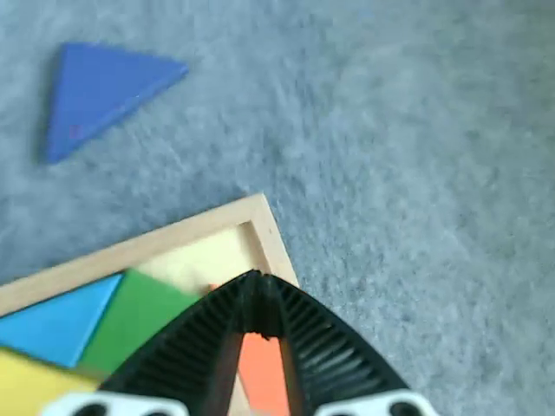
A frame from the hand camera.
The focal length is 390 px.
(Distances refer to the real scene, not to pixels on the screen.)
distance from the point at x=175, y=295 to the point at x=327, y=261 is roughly 3 inches
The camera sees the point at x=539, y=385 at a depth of 8 inches.
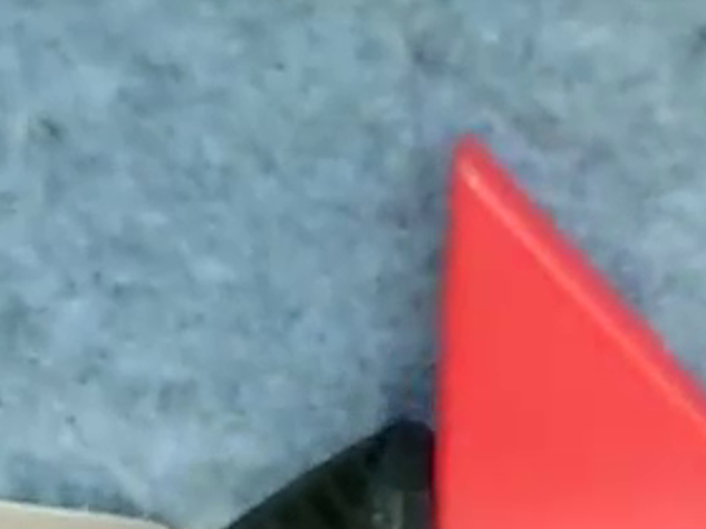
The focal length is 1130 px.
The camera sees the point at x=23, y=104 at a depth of 4 inches.
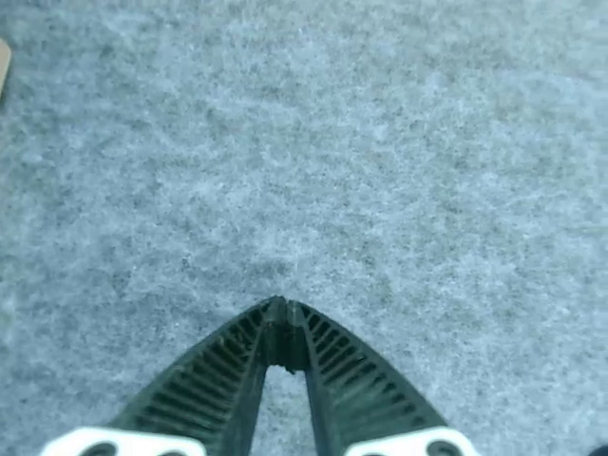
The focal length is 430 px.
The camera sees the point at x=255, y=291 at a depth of 5 inches.
